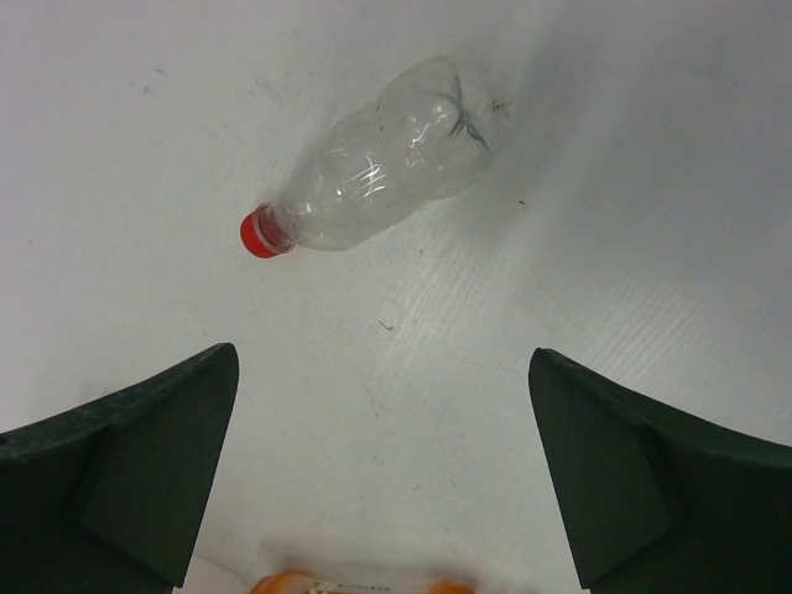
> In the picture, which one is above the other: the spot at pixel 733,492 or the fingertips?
The fingertips
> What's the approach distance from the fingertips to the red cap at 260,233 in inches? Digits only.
5
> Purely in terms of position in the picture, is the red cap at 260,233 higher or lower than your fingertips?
Higher
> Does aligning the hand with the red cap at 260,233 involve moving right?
No
